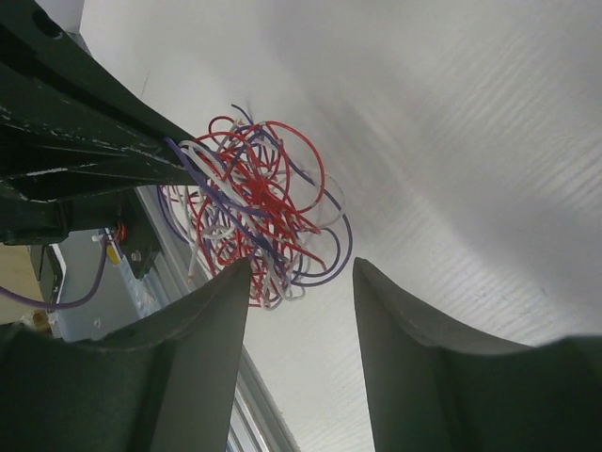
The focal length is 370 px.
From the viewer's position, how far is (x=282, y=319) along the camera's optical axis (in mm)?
292

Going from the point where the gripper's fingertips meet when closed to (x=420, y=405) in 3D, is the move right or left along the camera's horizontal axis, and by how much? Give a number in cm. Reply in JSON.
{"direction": "right", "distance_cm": 2.3}

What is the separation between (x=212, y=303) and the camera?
0.10 m

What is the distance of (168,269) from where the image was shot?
1.347 ft

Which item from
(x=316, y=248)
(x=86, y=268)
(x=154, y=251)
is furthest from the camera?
(x=86, y=268)

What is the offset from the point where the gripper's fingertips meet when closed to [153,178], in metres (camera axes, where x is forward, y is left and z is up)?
(0.018, 0.067, 0.041)

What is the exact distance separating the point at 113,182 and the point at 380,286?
0.13m

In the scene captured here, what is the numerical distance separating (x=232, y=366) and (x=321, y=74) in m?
0.20

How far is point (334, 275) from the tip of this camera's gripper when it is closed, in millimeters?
106

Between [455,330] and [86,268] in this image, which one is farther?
[86,268]

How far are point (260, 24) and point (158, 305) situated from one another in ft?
1.07

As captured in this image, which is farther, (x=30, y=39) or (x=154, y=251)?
(x=154, y=251)

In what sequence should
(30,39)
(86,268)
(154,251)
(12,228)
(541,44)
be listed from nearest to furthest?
(30,39) → (541,44) → (12,228) → (154,251) → (86,268)

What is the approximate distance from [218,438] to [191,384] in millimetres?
35

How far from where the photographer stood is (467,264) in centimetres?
19.2

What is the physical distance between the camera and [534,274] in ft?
0.57

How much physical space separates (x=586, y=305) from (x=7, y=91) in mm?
233

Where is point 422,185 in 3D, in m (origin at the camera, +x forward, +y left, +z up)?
(0.204, -0.067, 0.024)

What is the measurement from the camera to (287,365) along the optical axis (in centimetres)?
29.4

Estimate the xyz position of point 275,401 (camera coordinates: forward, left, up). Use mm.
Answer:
(308, 24, -147)

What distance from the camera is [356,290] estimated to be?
144 mm

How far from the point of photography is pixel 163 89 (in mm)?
374

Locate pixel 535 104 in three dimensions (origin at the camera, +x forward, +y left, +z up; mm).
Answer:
(165, -106, 57)

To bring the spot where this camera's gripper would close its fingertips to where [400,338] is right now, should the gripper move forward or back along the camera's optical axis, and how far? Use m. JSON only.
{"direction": "back", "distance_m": 0.070}

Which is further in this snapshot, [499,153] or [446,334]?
[499,153]

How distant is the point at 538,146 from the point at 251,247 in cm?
14.0

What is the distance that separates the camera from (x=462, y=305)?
197 mm
